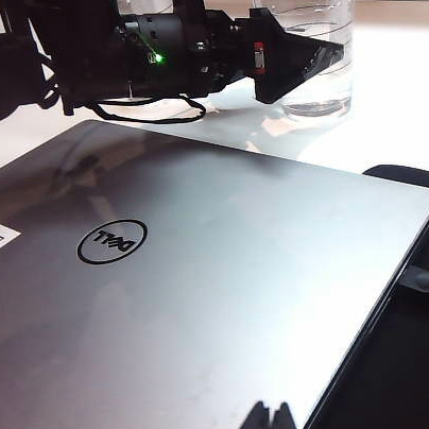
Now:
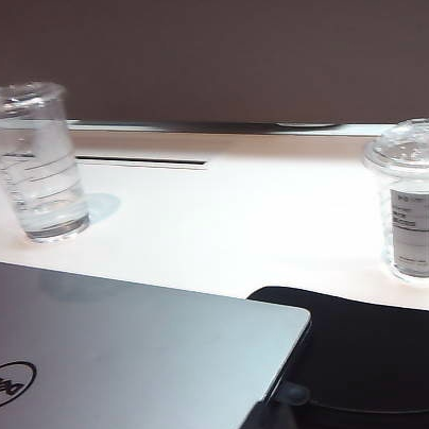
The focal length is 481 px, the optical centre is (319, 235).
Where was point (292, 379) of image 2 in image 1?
[419, 265]
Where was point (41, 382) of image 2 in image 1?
[152, 242]
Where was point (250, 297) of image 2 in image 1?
[366, 173]
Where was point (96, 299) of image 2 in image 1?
[202, 164]
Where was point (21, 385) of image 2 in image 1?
[133, 243]
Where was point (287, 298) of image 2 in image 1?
[409, 178]
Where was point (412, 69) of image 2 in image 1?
out of view
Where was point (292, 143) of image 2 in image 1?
[406, 10]
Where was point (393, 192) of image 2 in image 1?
out of view
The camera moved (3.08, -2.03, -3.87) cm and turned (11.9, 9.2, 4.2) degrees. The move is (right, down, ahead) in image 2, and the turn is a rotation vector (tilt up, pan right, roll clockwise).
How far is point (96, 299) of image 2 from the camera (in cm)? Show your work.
In image 1: (202, 164)
Lens distortion: small
Corrected for the turn = (202, 164) rotated by (-11.9, -9.2, -4.2) degrees = (116, 276)
Shift in y = 276 − 299 = -23 px
Pixels from centre = 276 − 235 = 41 px
Depth = (focal length × move down − pixels from centre × move ahead) / shift = (481 × (-2.03) − 41 × (-3.87)) / (-23) = (-976.43 − (-158.67)) / (-23) = -817.76 / (-23) = 35.6 cm
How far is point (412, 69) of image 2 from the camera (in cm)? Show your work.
In image 1: out of view, so can't triangulate
Depth ≈ 64.5 cm
